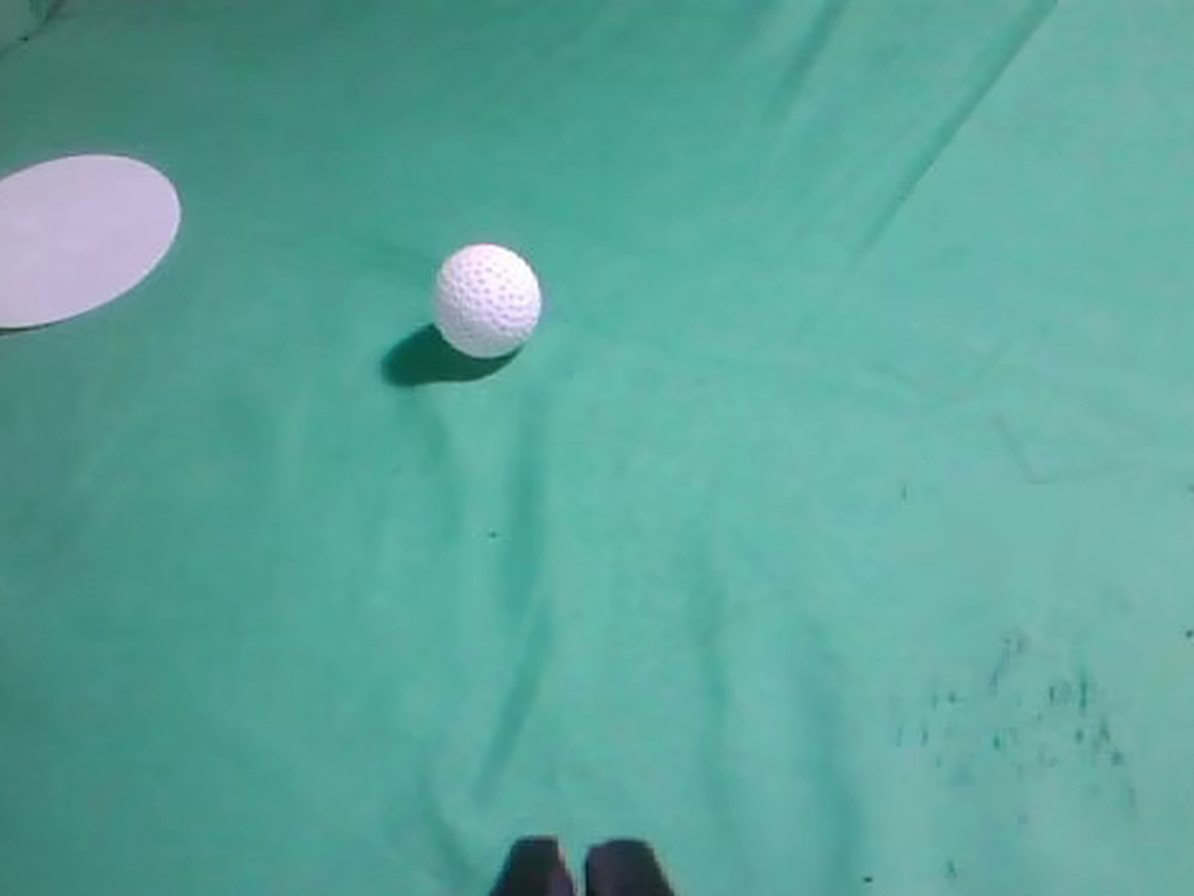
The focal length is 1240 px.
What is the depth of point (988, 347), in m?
0.415
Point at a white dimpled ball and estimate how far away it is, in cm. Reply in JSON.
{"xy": [485, 296], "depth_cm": 44.0}
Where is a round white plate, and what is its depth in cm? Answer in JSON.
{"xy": [59, 238], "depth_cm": 59.2}
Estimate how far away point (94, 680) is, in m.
0.398
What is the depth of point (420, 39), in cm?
67.5
